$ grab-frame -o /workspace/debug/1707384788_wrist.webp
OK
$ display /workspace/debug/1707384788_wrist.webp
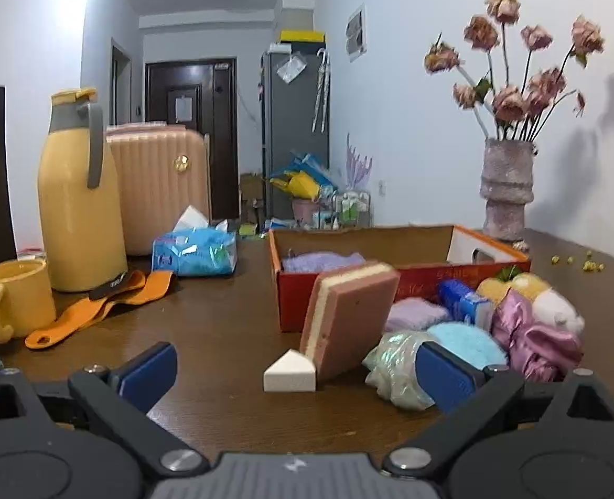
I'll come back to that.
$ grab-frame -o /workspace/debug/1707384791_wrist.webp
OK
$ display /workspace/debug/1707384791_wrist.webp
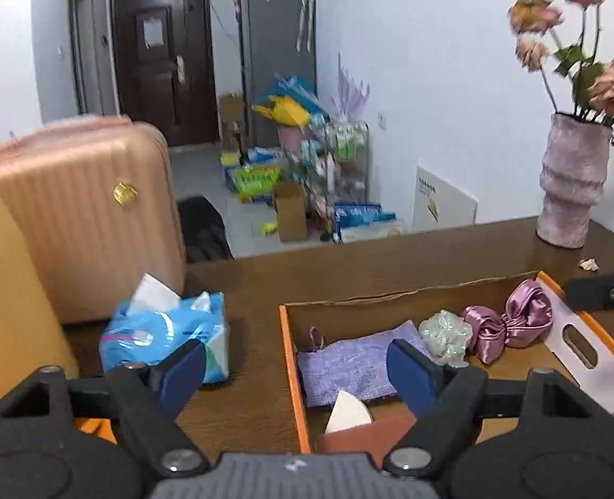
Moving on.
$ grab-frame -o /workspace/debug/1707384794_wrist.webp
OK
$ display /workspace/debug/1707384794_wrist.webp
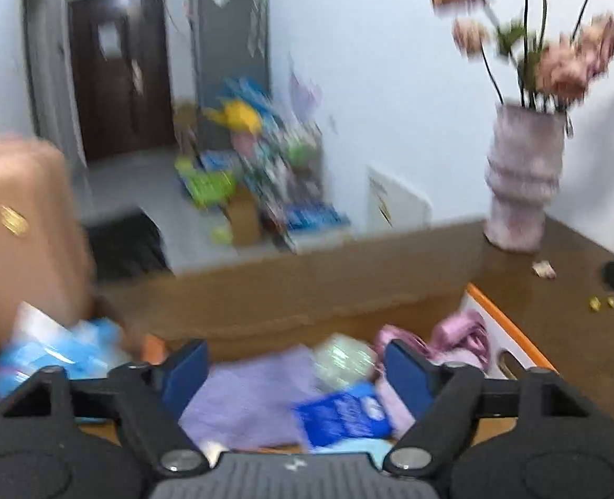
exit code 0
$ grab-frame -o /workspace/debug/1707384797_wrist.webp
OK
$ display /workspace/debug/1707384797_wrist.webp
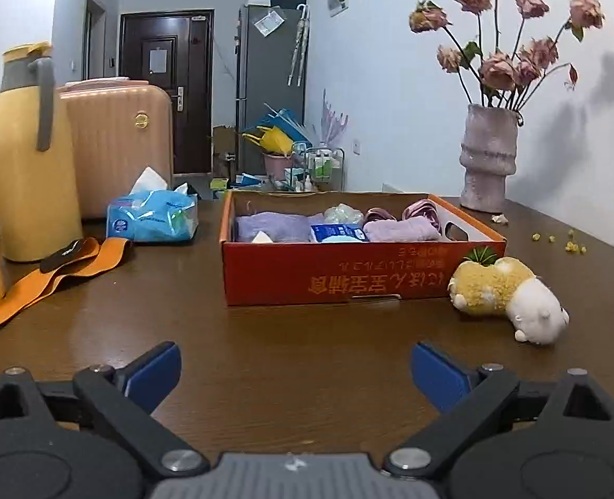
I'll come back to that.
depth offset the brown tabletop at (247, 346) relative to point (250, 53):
-2.56 m
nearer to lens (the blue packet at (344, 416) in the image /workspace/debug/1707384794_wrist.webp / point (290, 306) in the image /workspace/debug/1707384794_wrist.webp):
The blue packet at (344, 416) in the image /workspace/debug/1707384794_wrist.webp
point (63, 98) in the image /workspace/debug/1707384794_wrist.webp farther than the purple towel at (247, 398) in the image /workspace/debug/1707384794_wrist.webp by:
3.13 m
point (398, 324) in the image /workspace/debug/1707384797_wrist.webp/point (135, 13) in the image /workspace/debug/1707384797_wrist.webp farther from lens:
Point (135, 13) in the image /workspace/debug/1707384797_wrist.webp
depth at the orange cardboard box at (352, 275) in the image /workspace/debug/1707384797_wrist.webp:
0.41 m
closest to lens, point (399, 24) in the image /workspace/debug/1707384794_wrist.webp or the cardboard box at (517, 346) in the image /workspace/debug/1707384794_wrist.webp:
The cardboard box at (517, 346) in the image /workspace/debug/1707384794_wrist.webp
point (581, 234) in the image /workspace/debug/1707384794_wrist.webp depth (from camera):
0.66 m
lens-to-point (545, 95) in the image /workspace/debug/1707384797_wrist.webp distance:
0.82 m
